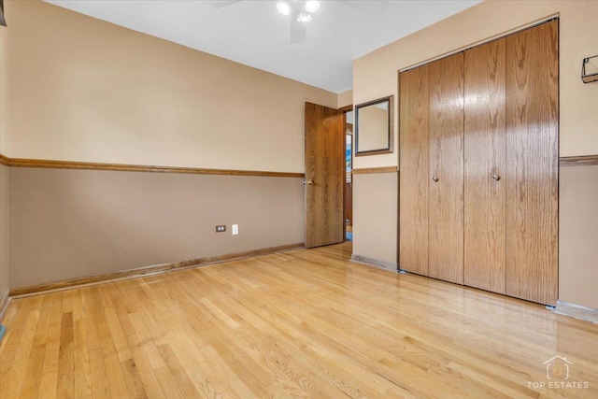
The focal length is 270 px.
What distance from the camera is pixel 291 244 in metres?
3.74

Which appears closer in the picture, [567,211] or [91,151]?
[567,211]

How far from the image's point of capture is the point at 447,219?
240 cm

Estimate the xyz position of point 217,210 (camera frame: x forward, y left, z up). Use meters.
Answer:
(3.08, 0.94, -0.13)

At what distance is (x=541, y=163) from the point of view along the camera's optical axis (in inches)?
73.9

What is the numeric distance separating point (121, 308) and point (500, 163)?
2994mm

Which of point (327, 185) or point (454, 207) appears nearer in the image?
point (454, 207)

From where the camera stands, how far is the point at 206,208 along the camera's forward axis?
3004 mm

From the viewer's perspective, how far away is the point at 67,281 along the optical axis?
223cm

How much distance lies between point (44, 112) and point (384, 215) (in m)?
3.17

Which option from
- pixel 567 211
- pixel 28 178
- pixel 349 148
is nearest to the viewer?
pixel 567 211

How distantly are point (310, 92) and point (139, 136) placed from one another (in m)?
2.37

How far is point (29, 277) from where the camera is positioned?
208 centimetres

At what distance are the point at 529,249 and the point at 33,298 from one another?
12.2ft

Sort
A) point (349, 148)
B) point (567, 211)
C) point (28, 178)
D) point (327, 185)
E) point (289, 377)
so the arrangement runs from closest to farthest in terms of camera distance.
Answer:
point (289, 377) → point (567, 211) → point (28, 178) → point (327, 185) → point (349, 148)

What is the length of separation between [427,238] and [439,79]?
1.47m

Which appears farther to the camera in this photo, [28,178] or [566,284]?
[28,178]

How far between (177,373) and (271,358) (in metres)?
0.43

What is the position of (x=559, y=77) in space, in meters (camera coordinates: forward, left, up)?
(1.80, -1.75, 0.83)

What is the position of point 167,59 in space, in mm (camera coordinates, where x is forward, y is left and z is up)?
(2723, 1338, 1429)

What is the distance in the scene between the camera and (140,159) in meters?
2.58

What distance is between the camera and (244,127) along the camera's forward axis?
10.7ft

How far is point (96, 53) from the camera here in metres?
2.35
